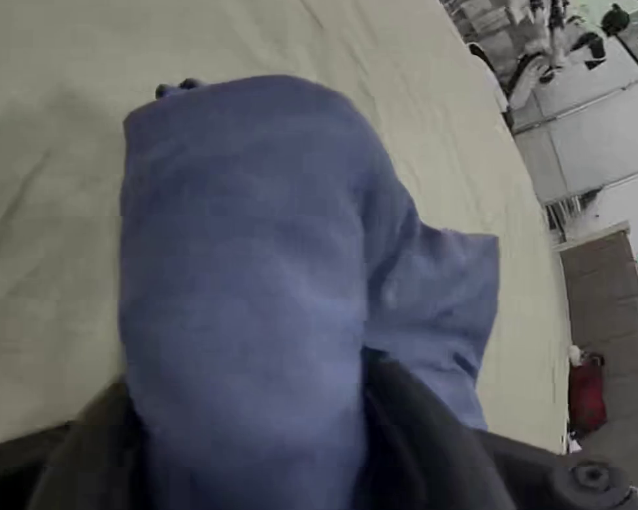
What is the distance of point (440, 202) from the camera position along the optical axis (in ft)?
1.11

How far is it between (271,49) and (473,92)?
64.2 centimetres

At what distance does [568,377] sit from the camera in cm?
111.5

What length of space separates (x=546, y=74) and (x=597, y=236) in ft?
5.04

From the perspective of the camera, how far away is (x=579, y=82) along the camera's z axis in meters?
3.00

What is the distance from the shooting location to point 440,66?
0.50 meters

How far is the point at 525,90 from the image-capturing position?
239.1 centimetres

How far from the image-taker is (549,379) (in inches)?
28.12

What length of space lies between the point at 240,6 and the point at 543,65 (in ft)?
9.50

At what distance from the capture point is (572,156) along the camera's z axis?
110.99 inches

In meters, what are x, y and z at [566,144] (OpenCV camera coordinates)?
(2.348, -0.891, 2.909)

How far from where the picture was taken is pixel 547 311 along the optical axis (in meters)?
0.81

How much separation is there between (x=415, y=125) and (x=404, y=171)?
7.4 cm

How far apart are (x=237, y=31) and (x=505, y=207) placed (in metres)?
0.57

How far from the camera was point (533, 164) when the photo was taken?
10.170 ft

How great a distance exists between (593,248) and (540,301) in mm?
1033

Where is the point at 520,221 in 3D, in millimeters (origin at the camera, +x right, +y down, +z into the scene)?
(425, -52, 719)

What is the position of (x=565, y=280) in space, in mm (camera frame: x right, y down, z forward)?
(1107, 166, 1465)
